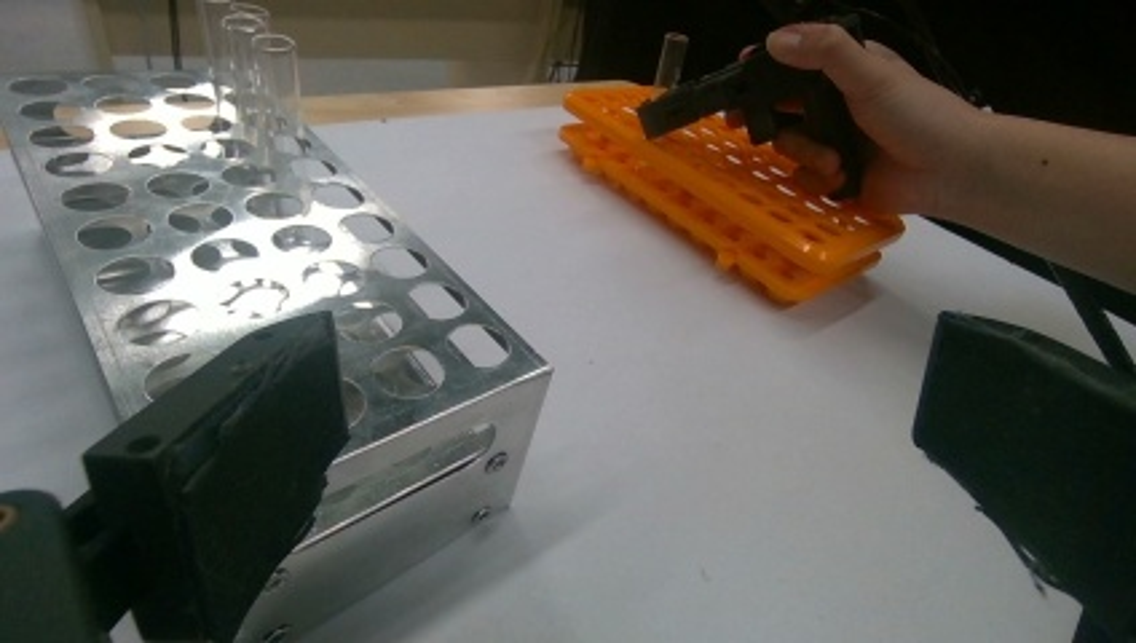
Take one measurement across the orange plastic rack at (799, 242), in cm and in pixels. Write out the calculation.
Real size ≈ 24.7 cm
Edges: (565, 105), (861, 273)
Apparent size = √((861 − 565)² + (273 − 105)²) = 340 px
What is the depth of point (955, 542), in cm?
25.3
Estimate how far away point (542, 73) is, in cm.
191.6
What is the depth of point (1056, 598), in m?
0.242
